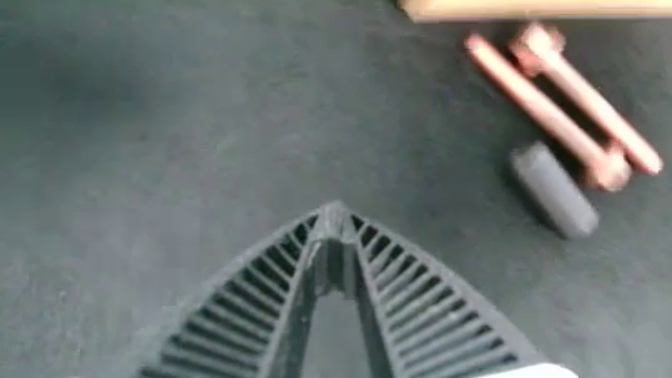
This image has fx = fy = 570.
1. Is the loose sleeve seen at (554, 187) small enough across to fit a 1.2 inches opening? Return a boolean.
True
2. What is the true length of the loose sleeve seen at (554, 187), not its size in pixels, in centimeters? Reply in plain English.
At full length, the loose sleeve seen at (554, 187) measures close to 4.1 centimeters.
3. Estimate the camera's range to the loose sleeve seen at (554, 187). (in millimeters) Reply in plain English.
The loose sleeve seen at (554, 187) appears at a camera distance of 205 millimeters.
